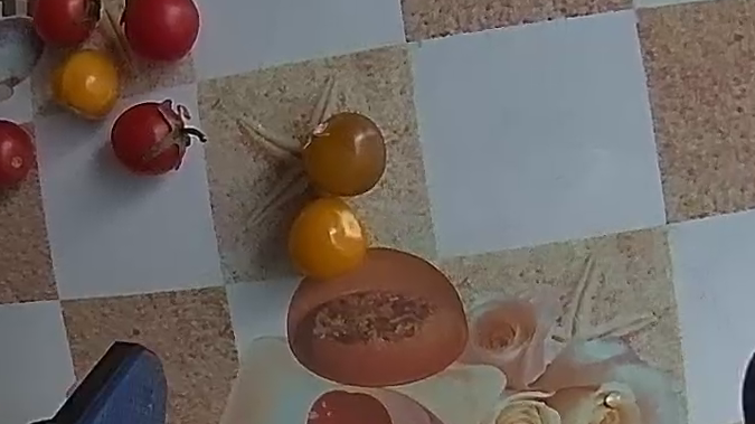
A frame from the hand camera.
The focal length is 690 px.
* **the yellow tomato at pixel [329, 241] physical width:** 2.2 cm
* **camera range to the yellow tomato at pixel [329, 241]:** 18.1 cm
